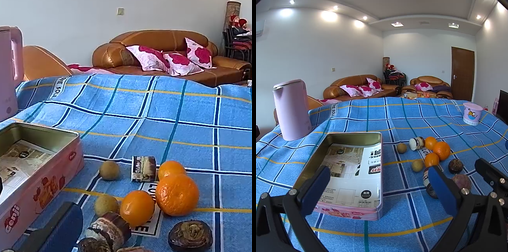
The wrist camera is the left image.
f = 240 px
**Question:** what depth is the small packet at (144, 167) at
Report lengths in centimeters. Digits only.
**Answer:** 29.9

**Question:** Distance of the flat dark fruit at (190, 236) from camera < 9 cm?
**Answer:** no

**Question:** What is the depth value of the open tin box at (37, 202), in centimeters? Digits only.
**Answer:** 25.6

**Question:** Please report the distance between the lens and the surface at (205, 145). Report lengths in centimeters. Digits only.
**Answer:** 38.9

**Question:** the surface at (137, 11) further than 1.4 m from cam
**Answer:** yes

